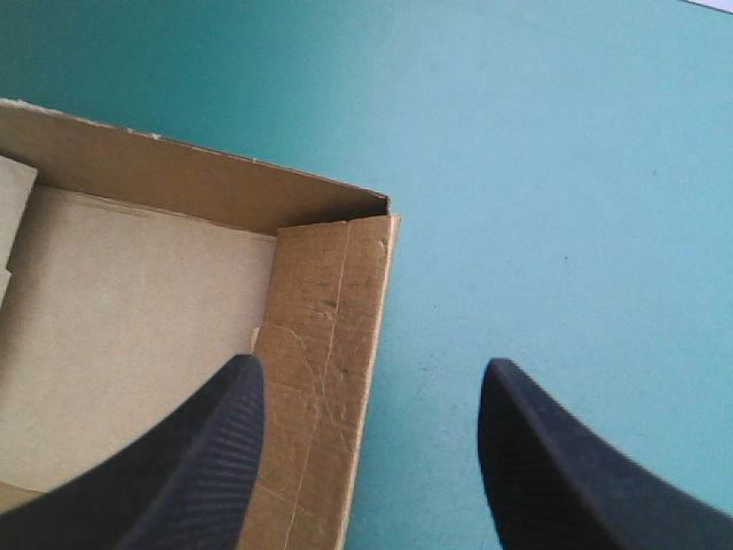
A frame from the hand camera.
In the left-right direction, the box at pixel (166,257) is displaced from the claw by 12 cm left.
The z-distance from the camera to the box is 33 cm.
